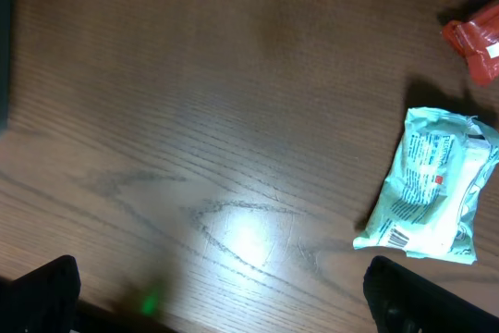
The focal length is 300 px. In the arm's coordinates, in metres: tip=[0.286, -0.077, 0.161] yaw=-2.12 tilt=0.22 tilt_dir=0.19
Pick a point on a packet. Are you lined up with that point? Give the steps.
Packet: pixel (452, 148)
Going straight down, the gripper lands at: (249, 148)
Gap right in the image ≈ 0.134 m
Gap up in the image ≈ 0.018 m
Image right, in the arm's axes = (cos(yaw), sin(yaw)) = (cos(-2.12), sin(-2.12)) = (-0.522, -0.853)
Image up, in the arm's axes = (-sin(yaw), cos(yaw)) = (0.853, -0.522)
Move = gap right * image right + gap up * image up = 0.134 * (-0.522, -0.853) + 0.018 * (0.853, -0.522) = (-0.055, -0.124) m
New position = tip + move = (0.286, -0.077) + (-0.055, -0.124) = (0.231, -0.201) m
Length of the move = sqrt((-0.055)^2 + (-0.124)^2) = 0.136 m
Lined up (within 0.02 m)? 0.136 >= 0.02, so no
